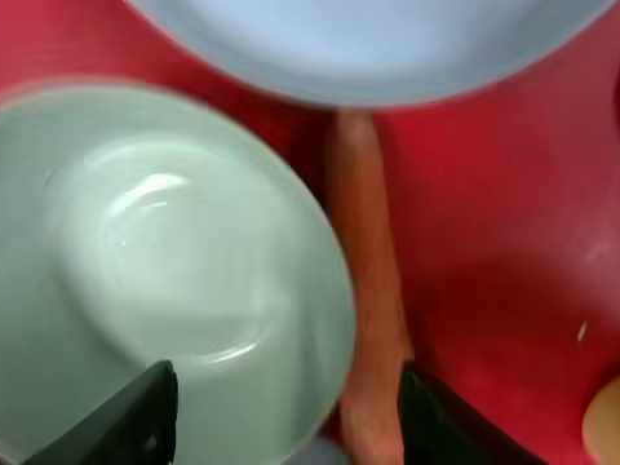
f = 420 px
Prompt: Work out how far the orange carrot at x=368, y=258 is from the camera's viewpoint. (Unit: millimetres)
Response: Maybe 135 millimetres.

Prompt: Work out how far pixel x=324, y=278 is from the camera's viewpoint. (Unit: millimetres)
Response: Maybe 128 millimetres.

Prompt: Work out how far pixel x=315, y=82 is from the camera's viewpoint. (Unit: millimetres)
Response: Maybe 129 millimetres.

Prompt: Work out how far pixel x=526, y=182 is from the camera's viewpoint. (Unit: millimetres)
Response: Maybe 156 millimetres.

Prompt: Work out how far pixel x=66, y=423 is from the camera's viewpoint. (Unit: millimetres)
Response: Maybe 124 millimetres.

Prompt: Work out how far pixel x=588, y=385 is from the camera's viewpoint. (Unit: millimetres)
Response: Maybe 187 millimetres.

